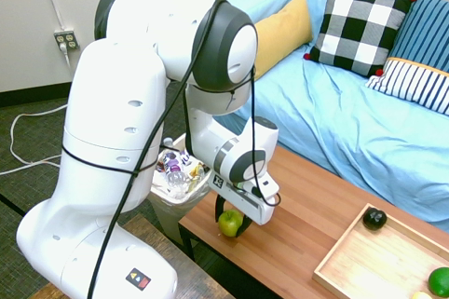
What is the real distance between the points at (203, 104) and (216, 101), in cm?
5.4
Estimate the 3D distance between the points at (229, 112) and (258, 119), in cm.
22.3
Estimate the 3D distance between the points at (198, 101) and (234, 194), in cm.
35.9
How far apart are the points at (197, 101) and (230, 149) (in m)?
0.154
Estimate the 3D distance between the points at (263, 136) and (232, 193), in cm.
21.1
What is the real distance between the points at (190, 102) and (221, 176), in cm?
30.5
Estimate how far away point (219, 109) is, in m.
0.645
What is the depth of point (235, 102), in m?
0.625
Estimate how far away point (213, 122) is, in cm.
84.5
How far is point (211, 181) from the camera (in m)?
1.019
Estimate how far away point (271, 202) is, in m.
0.930
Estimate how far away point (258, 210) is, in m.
0.938
